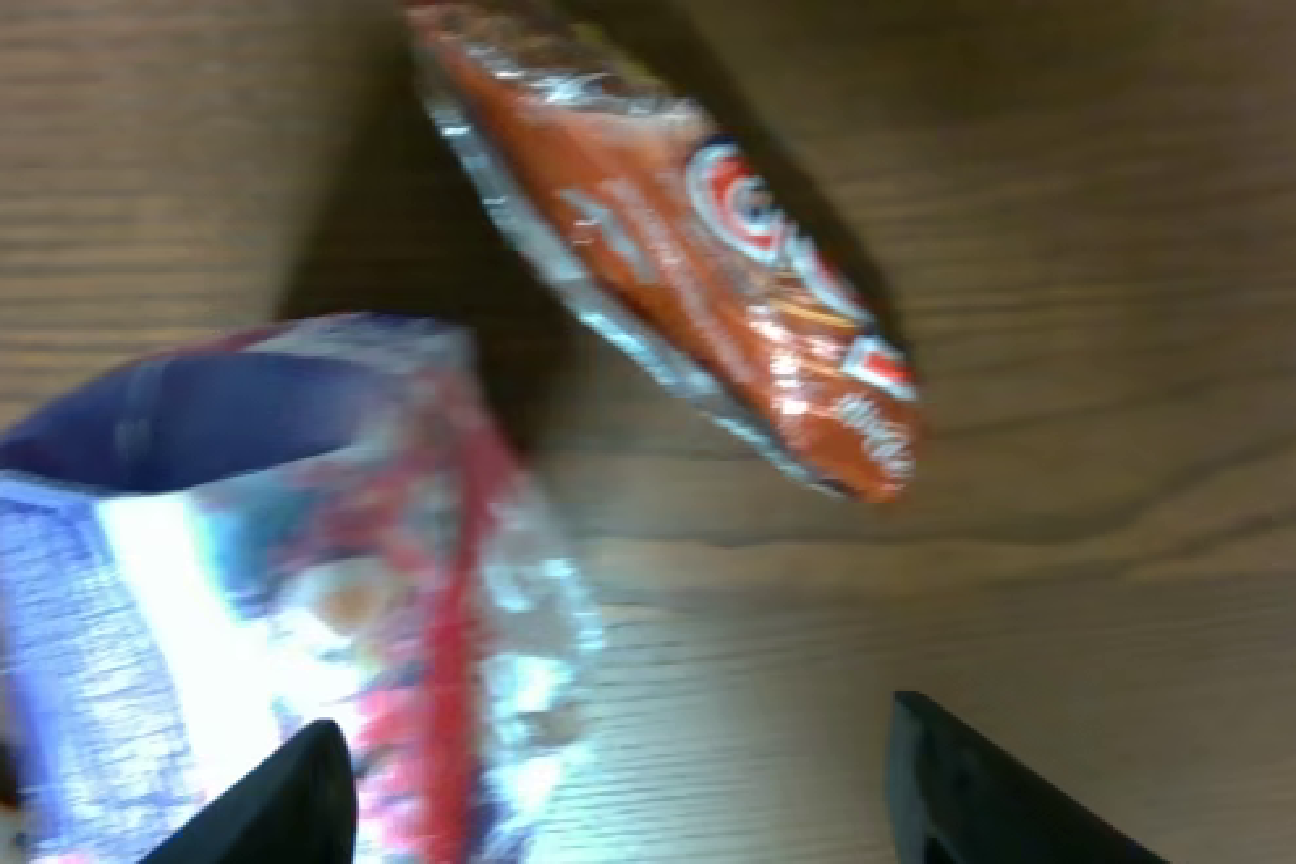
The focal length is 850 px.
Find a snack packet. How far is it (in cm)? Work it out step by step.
Pixel: (634, 208)
Edges: (581, 317), (744, 154)
Span in pixels = sqrt((744 - 581)^2 + (317 - 154)^2) = 231 px
Real span ≈ 5.4 cm
Distance = focal length * real span / span in pixels = 850 * 5.4 / 231 = 19.9 cm
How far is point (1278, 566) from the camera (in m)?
0.261
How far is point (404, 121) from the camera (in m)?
0.213
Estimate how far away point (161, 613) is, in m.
0.102
